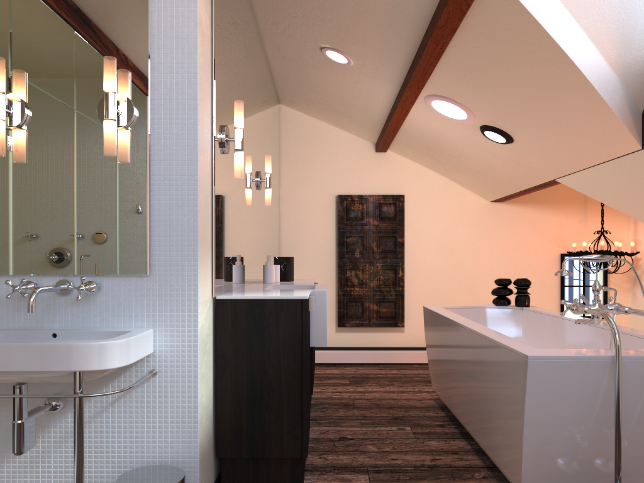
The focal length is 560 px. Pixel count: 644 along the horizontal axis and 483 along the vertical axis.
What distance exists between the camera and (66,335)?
191 centimetres

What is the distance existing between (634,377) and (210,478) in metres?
1.64

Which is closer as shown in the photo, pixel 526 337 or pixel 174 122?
pixel 174 122

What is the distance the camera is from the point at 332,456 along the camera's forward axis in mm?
2835

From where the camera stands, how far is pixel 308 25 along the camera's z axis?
3.33 meters

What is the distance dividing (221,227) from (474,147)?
2.51m

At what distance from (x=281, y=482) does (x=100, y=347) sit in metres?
1.02

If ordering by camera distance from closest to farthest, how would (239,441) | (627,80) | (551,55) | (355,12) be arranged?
(239,441)
(551,55)
(627,80)
(355,12)

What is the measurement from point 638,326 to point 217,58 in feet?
15.6

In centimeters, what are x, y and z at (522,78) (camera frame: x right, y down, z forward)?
(100, -93, 279)

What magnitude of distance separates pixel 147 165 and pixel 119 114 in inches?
7.8

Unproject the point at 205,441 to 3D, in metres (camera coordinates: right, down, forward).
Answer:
(-0.44, 0.67, 2.11)

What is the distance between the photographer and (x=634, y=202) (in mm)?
3217

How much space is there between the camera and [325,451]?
2.91 metres

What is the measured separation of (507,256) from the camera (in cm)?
542

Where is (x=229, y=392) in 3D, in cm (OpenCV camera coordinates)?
(-37, 51, 222)

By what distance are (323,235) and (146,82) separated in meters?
3.54

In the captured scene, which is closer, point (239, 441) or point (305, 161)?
point (239, 441)

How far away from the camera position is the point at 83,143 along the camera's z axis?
6.39 ft

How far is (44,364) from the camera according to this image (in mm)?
1628

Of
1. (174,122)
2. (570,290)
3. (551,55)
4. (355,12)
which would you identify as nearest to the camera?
(174,122)

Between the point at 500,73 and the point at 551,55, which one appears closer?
the point at 551,55

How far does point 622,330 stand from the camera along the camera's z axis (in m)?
2.66
